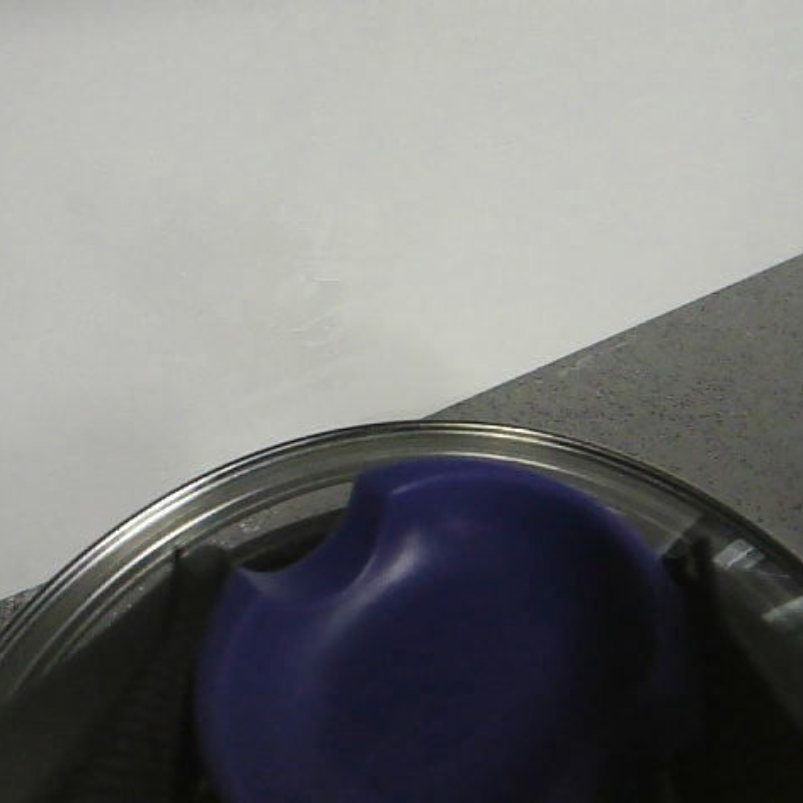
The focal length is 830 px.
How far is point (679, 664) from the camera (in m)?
0.092
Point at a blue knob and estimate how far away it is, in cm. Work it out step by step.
Location: (475, 654)
Edge pixels: (206, 637), (686, 637)
Size in the image = 686 - 206 = 480 px
Physical size ~ 5.3 cm
Distance = focal length * physical size / size in the image = 830 * 5.3 / 480 = 9.2 cm
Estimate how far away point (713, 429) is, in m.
0.451
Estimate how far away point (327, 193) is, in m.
0.379
